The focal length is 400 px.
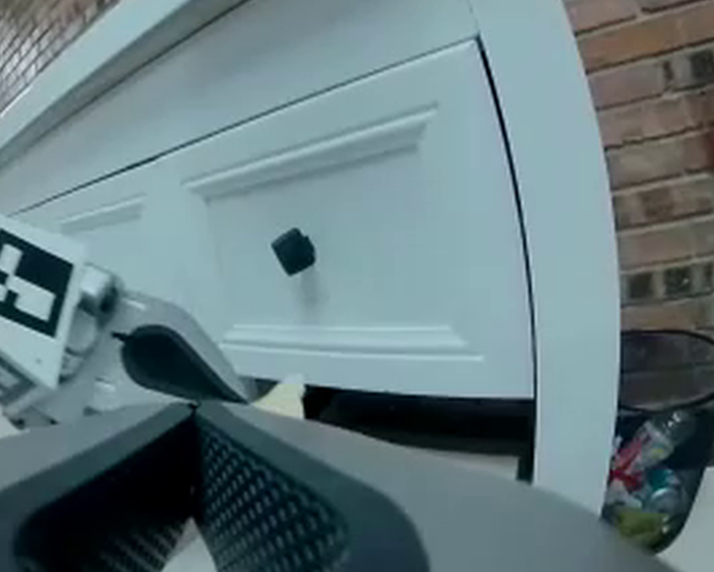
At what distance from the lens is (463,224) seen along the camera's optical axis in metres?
0.266

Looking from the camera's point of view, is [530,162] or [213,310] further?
[213,310]

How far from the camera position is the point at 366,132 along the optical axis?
0.265m

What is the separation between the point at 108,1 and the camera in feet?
2.736

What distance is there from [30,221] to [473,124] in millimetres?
624

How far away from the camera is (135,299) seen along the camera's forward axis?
0.826ft

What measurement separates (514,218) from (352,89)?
0.425 ft

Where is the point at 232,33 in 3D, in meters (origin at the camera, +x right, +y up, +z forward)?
(-0.088, 0.202, 0.275)

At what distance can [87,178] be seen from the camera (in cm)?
40.0

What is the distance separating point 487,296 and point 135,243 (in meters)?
0.342

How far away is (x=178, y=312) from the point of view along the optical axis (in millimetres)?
274

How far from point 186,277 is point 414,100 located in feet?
0.863

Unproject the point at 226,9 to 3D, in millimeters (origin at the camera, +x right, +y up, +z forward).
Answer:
(-90, 221, 267)

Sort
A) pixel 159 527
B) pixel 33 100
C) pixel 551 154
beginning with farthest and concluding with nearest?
pixel 33 100, pixel 551 154, pixel 159 527

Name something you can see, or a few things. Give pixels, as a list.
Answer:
- bin [658,433]

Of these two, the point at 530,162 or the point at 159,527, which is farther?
the point at 530,162

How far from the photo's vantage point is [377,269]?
29.8cm

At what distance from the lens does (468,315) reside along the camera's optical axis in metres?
0.283
